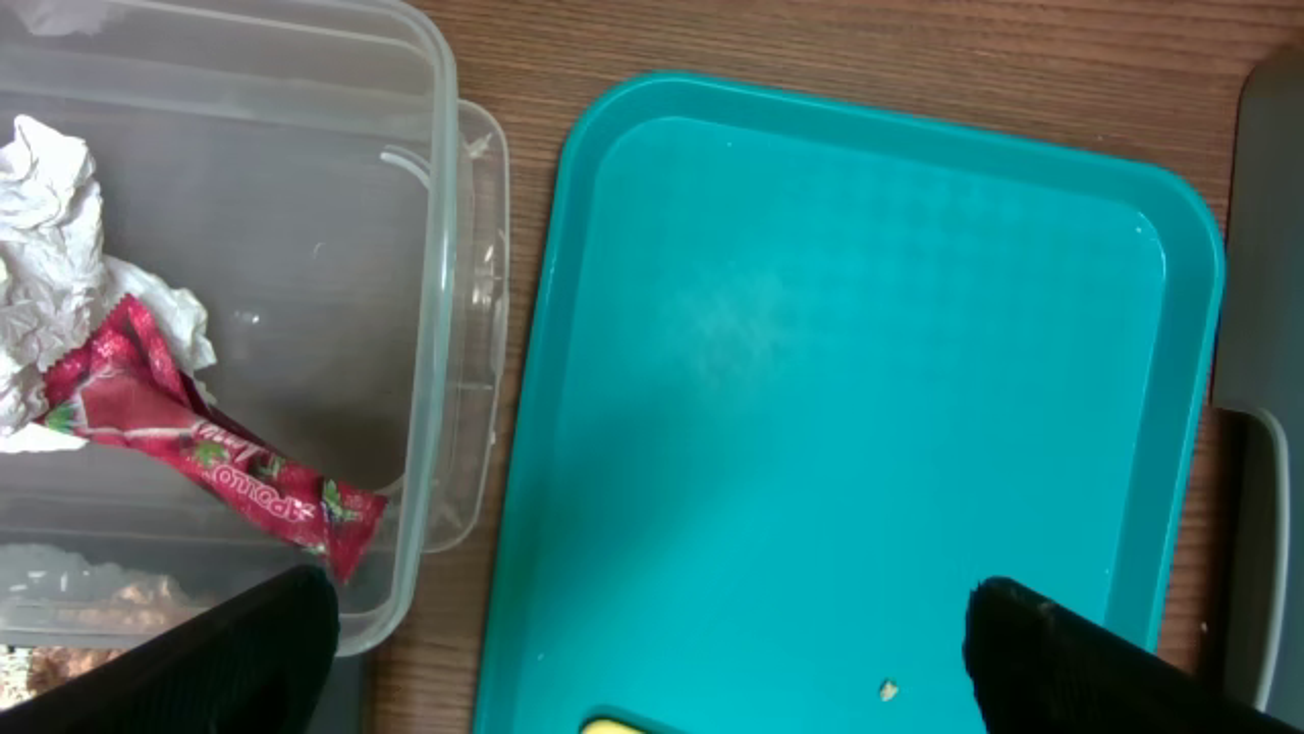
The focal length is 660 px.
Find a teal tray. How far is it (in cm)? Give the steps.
Location: (856, 368)
Edges: (523, 394), (1182, 502)
Apparent size = sqrt((1182 - 523)^2 + (502 - 394)^2) = 668 px
Physical size: about 30.3 cm
Depth = focal length * physical size / apparent size = 660 * 30.3 / 668 = 29.9 cm
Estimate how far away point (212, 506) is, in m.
0.276
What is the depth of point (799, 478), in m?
0.300
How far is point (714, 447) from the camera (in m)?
0.296
